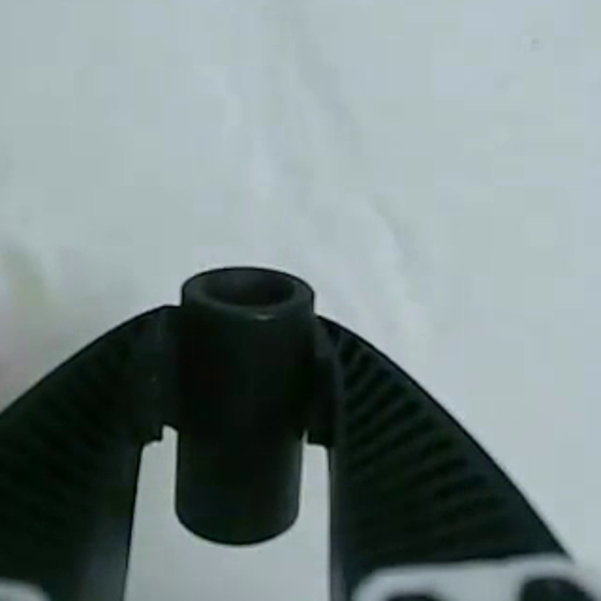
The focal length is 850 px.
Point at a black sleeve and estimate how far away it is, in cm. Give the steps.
Pixel: (245, 414)
Edge pixels: (255, 269), (255, 543)
Size in pixels = 543 − 269 = 274 px
True size ≈ 4.1 cm
Depth = focal length × true size ÷ size in pixels = 850 × 4.1 ÷ 274 = 12.7 cm
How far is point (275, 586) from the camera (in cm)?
18.1
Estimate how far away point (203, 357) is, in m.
0.121
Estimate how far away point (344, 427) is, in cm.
10.6
